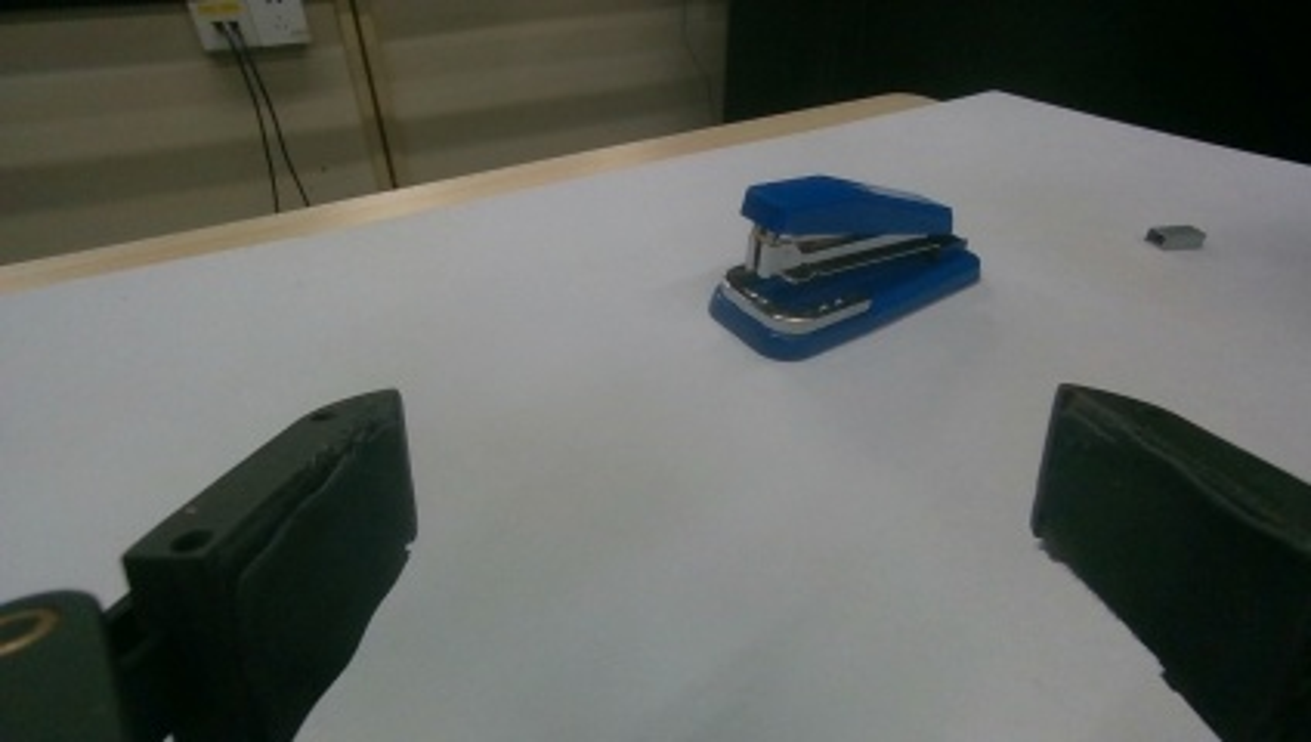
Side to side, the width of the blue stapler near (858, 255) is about 6.8 cm.
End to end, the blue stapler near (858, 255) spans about 11.3 cm.
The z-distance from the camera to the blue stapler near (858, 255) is 29.3 cm.
